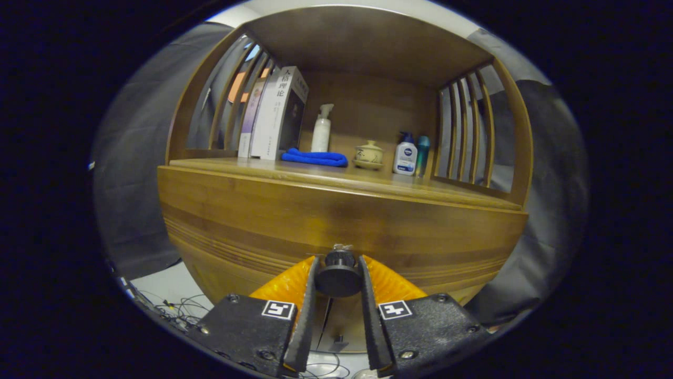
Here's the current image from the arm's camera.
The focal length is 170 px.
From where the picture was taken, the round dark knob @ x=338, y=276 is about 100 millimeters away.
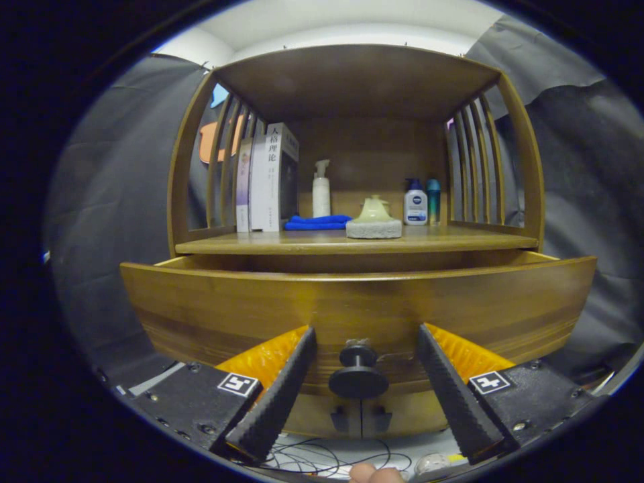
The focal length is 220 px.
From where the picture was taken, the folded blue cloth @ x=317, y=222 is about 443 millimeters away.
